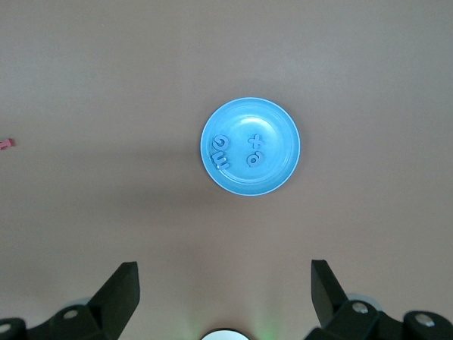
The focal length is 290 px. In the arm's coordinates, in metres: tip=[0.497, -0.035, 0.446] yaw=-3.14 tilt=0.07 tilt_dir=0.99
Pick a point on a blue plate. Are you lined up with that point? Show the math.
Blue plate: pixel (250, 142)
Going straight down, the gripper lands at: (245, 149)
Error right in the image ≈ 0.011 m
Error up in the image ≈ 0.015 m
Image right, in the arm's axes = (cos(yaw), sin(yaw)) = (cos(-3.14), sin(-3.14)) = (-1.000, -0.002)
Image up, in the arm's axes = (-sin(yaw), cos(yaw)) = (0.002, -1.000)
Move = error right × image right + error up × image up = 0.011 × (-1.000, -0.002) + 0.015 × (0.002, -1.000) = (-0.011, -0.015) m
Goal = tip + move = (0.497, -0.035) + (-0.011, -0.015) = (0.486, -0.050) m
Distance to move = √((-0.011)² + (-0.015)²) = 0.019 m
Lined up (within 0.02 m)? 0.019 < 0.02, so yes
